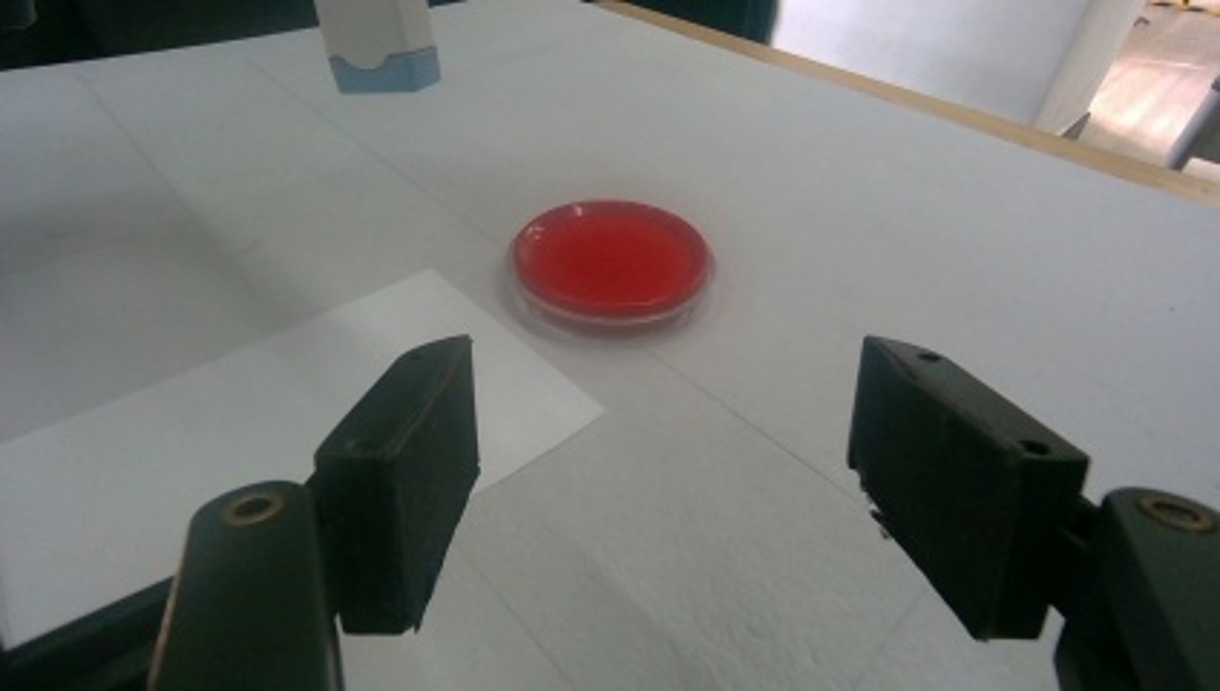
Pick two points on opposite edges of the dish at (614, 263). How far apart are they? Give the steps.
Real size ≈ 7.6 cm
Edges: (509, 254), (710, 276)
Apparent size = √((710 − 509)² + (276 − 254)²) = 202 px
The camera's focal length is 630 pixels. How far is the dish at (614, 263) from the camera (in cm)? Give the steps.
Distance = focal length × real size / apparent size = 630 × 7.6 / 202 = 23.7 cm
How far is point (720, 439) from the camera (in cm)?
19.2
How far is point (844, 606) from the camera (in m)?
0.153
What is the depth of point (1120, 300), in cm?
25.3
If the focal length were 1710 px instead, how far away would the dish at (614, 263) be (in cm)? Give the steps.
Distance = focal length × real size / apparent size = 1710 × 7.6 / 202 = 64.3 cm
